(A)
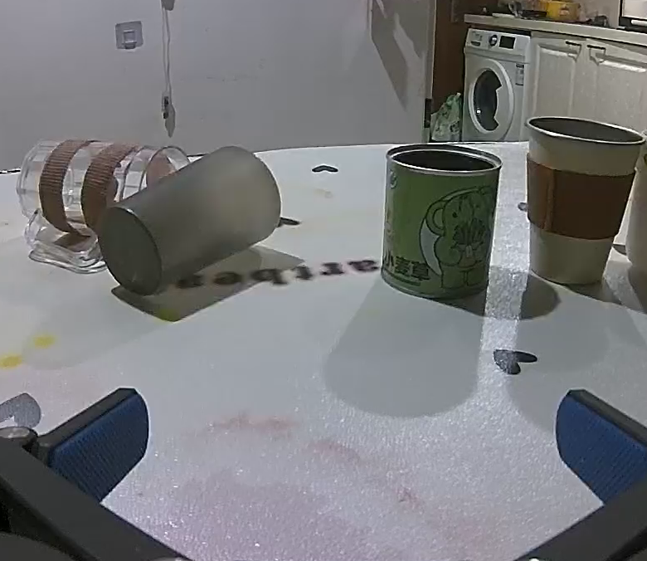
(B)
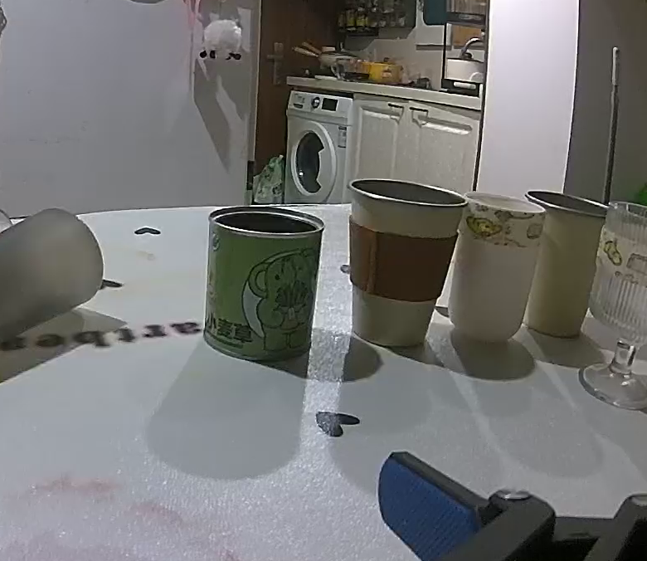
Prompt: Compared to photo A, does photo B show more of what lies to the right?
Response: Yes

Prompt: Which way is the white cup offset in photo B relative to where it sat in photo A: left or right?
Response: Left

